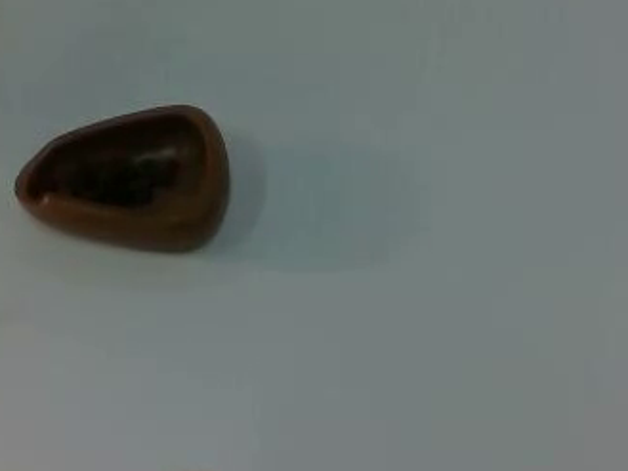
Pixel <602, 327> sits 47.5 cm from the camera.
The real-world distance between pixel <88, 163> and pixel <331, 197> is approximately 11.0 cm.
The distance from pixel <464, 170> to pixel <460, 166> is 0.3 cm.
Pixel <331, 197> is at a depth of 52.8 cm.
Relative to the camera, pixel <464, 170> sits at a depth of 53.5 cm.
